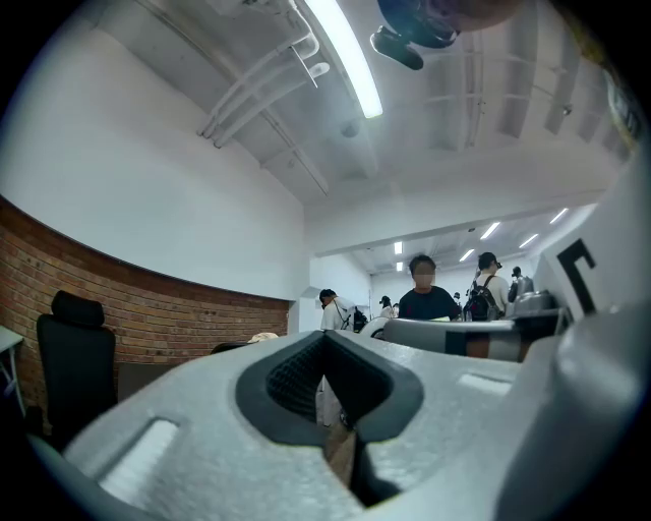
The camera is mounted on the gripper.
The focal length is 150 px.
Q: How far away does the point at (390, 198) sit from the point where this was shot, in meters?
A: roughly 2.013 m
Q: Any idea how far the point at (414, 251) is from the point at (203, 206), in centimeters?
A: roughly 546.8 cm
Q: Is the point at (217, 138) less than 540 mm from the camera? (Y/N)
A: N
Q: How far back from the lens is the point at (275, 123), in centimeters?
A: roughly 136.1 cm
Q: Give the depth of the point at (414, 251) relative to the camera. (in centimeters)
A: roughly 475.5 cm
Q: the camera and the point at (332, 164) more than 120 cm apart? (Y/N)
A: Y
